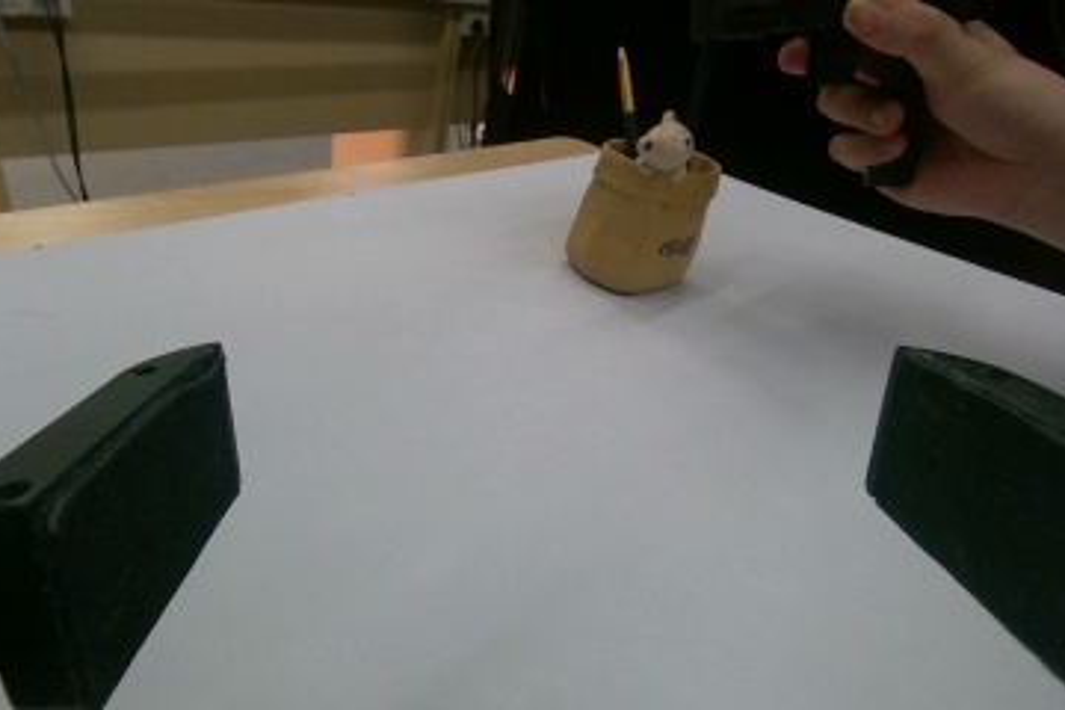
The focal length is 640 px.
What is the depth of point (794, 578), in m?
0.227
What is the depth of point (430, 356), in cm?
30.7
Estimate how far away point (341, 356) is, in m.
0.295
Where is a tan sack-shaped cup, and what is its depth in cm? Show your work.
Location: (634, 235)
Opposite edges: (616, 292), (656, 171)
Span in the image = √((656 − 616)² + (292 − 171)²) = 127 px
True span ≈ 7.3 cm
Depth = focal length × true span / span in the image = 640 × 7.3 / 127 = 36.8 cm
